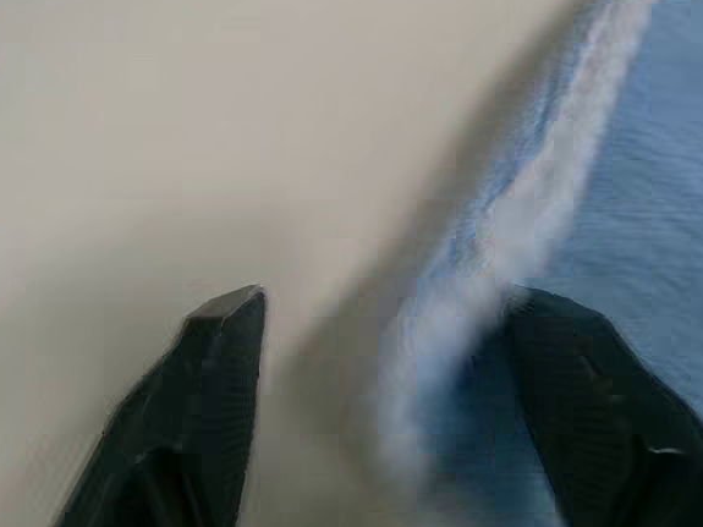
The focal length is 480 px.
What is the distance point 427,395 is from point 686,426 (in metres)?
0.04

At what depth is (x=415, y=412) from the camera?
0.277 feet

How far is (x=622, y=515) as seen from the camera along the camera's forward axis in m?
0.07

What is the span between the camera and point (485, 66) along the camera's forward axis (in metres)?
0.13

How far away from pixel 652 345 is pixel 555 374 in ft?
0.10

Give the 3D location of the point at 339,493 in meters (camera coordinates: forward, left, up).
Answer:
(0.080, 0.002, -0.038)

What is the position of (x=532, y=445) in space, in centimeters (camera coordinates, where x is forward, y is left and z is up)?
(8.6, -3.2, -3.2)

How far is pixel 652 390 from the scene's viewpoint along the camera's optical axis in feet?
0.22

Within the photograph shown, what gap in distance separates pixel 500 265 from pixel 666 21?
8.2 cm

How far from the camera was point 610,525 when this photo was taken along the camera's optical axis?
66 mm

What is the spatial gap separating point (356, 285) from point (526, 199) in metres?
0.04

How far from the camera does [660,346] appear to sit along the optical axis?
95 mm

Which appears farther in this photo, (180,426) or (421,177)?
(421,177)

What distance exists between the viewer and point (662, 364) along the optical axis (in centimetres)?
9.3

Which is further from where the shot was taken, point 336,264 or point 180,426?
point 336,264

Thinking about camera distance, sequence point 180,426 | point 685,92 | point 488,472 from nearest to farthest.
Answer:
point 180,426, point 488,472, point 685,92

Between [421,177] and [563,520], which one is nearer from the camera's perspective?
[563,520]

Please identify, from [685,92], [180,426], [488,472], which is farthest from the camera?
[685,92]

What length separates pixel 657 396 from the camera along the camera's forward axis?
6.5cm

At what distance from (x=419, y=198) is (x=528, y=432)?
55mm

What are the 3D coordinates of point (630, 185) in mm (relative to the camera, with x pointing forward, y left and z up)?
(105, -60, 17)

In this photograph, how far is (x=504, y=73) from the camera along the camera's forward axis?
0.12 m
